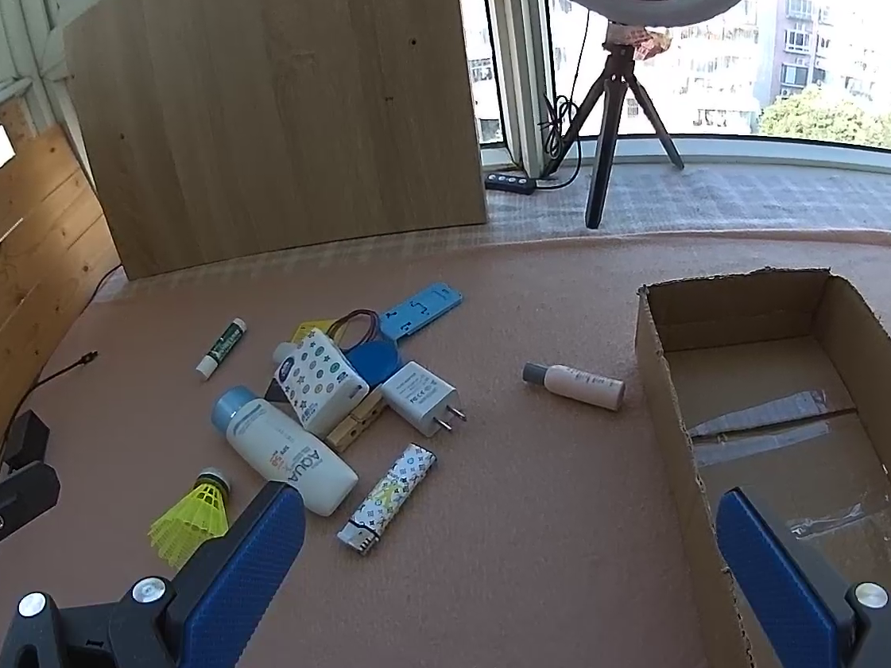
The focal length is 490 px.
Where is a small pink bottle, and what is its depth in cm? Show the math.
Position in the image: (570, 383)
Edge pixels: (523, 370), (622, 397)
Size in pixels = √((622 - 523)² + (397 - 370)²) = 103 px
Real size ≈ 7.3 cm
Distance from the camera = focal length · real size / size in pixels = 490 · 7.3 / 103 = 34.7 cm
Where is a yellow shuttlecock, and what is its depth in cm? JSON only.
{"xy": [195, 520], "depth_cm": 24.6}
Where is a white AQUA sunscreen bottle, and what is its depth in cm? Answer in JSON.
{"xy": [257, 430], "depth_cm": 31.4}
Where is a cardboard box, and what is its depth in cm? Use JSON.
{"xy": [777, 387], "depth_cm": 31.8}
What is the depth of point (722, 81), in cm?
55.4
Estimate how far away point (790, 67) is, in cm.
52.3
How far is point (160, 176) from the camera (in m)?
0.484
